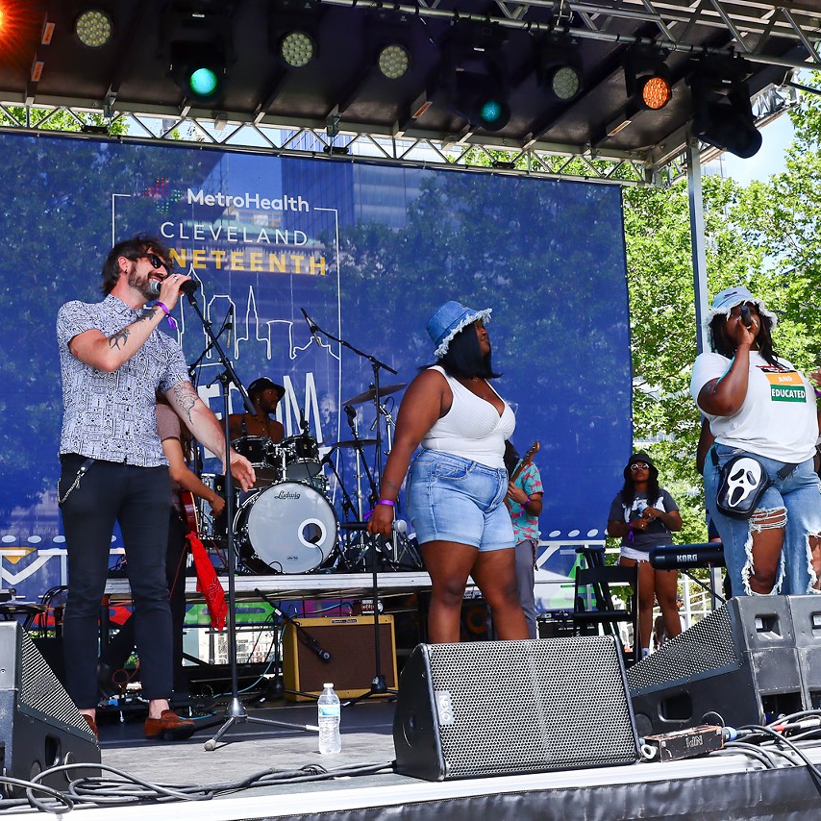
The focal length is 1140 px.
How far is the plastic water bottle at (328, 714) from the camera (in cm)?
358.0
